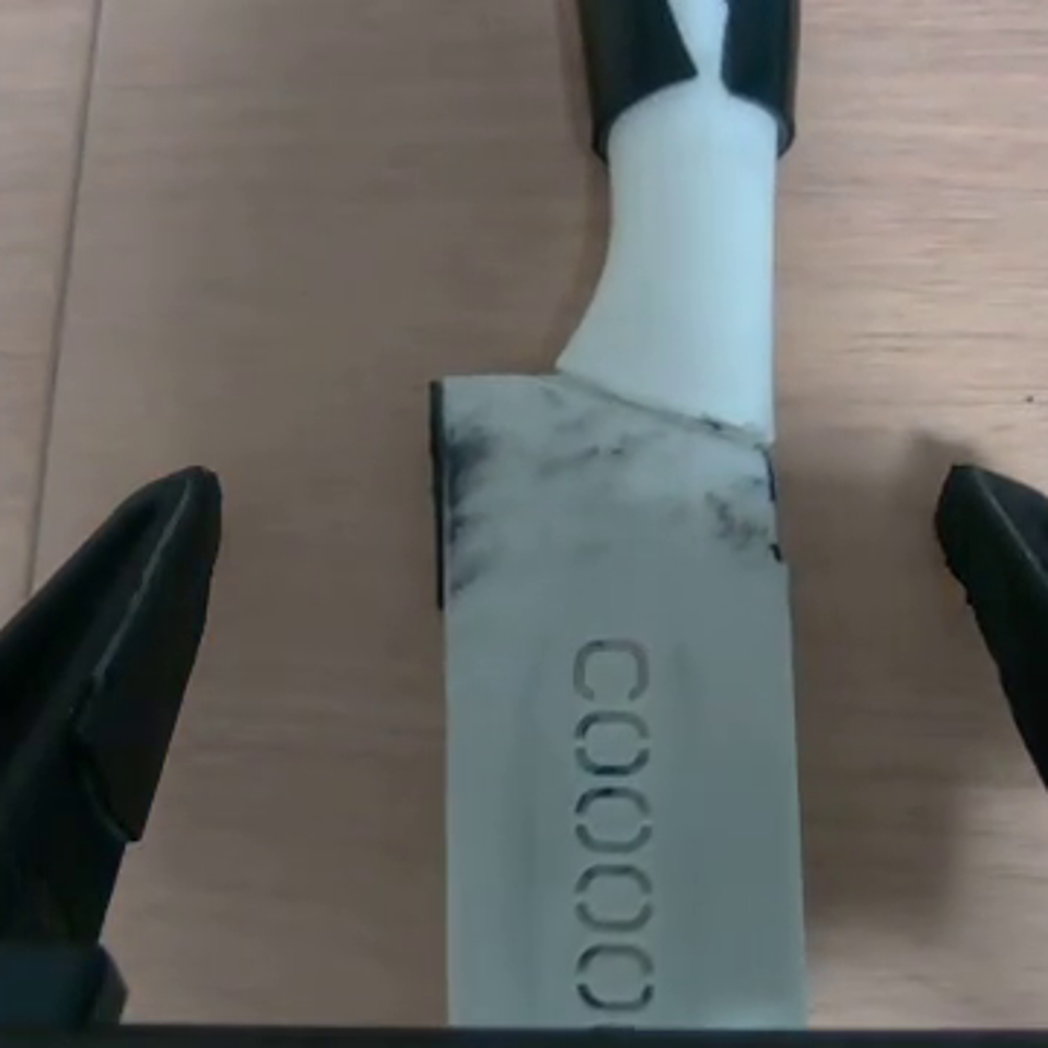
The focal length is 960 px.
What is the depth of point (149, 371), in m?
0.148
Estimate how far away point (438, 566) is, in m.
0.139
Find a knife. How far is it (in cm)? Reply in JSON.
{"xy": [566, 467], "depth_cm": 12.4}
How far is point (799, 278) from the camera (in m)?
0.149
